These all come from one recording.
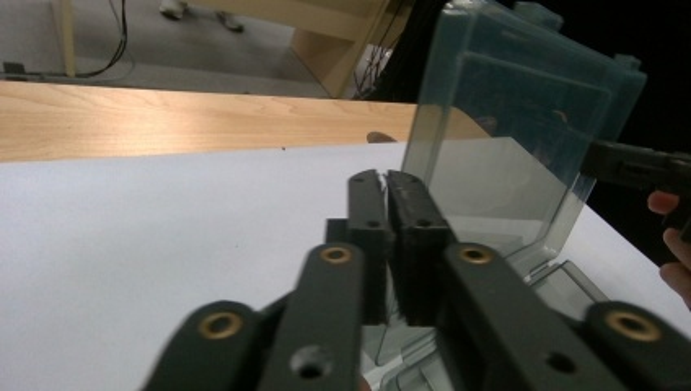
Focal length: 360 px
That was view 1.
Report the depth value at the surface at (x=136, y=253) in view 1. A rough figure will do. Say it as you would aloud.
Seventeen centimetres
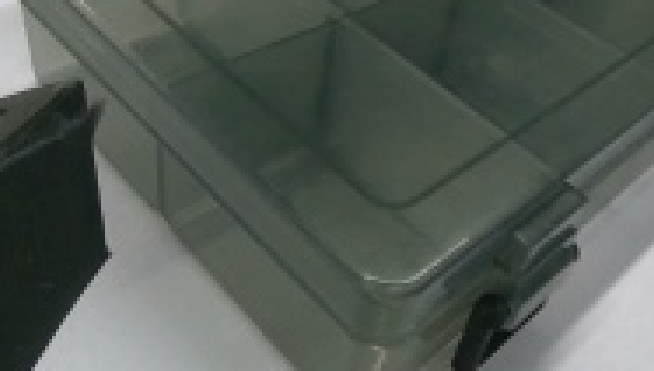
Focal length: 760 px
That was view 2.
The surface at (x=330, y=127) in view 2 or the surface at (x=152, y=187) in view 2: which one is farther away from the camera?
The surface at (x=152, y=187) in view 2
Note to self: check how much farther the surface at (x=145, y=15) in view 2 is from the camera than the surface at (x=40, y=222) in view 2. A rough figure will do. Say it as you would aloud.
Eight centimetres
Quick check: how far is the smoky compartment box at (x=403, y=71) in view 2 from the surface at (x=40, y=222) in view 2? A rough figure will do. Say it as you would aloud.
Ten centimetres
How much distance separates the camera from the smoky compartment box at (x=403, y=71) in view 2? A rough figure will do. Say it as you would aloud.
Sixteen centimetres
